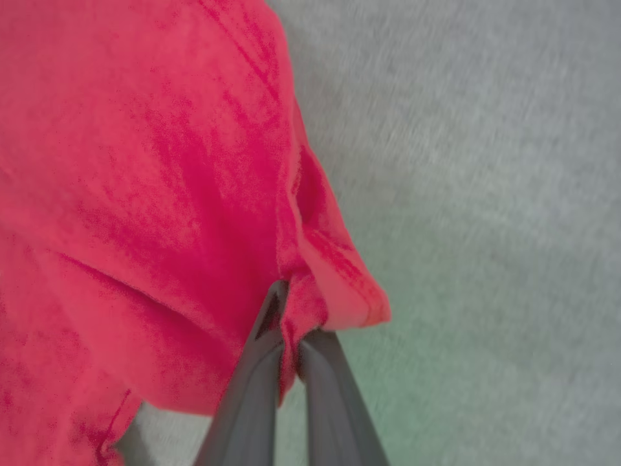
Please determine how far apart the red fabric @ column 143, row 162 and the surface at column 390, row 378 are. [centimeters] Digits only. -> 12.3
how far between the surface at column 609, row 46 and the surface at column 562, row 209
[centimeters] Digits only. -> 7.2
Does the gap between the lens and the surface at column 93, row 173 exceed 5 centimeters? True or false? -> true
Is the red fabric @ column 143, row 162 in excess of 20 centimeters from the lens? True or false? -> false
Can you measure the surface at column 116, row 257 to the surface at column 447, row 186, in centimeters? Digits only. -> 12.5
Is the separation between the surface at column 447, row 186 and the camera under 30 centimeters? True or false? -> true
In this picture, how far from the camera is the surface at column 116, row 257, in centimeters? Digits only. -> 10.9
